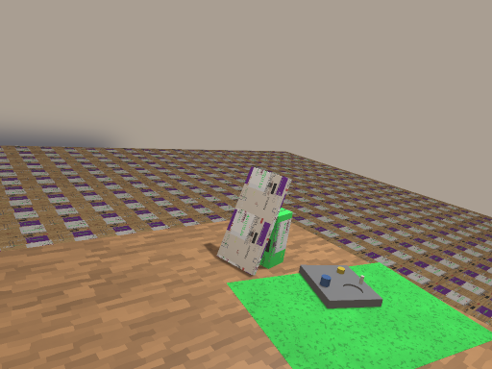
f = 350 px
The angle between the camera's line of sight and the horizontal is 15 deg.
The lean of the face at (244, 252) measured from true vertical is 20 deg.
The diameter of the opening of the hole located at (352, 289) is 4 centimeters.
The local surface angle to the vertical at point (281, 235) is 0 deg.
